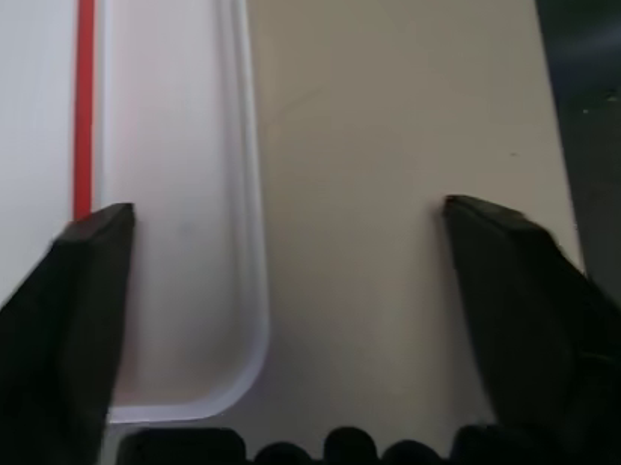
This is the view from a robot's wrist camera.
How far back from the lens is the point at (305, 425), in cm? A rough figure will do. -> 12 centimetres, roughly.
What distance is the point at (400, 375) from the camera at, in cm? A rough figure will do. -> Roughly 12 centimetres from the viewpoint.
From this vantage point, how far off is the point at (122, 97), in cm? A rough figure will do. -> 14 centimetres from the camera.
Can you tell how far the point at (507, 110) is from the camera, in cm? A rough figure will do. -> The depth is 14 centimetres.
